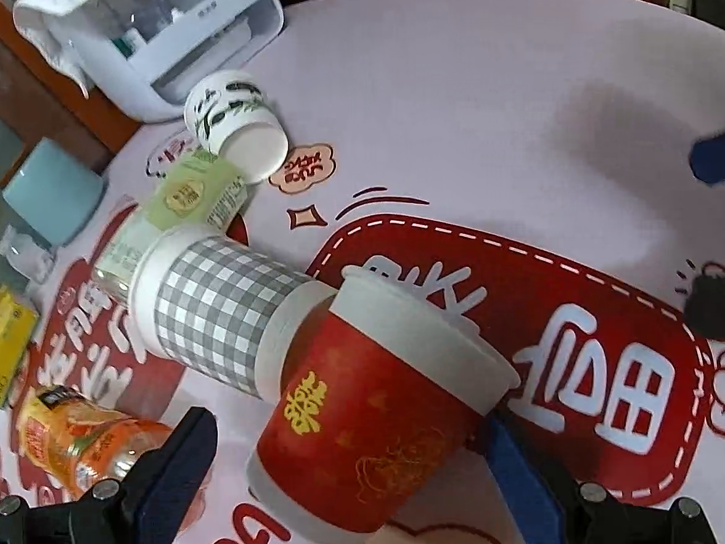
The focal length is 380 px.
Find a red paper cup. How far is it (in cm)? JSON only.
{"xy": [389, 388], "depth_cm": 9.6}
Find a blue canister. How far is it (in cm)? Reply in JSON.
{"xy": [54, 193], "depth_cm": 34.8}
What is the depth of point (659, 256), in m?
0.134
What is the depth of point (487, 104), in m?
0.219
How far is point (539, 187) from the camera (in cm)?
17.7
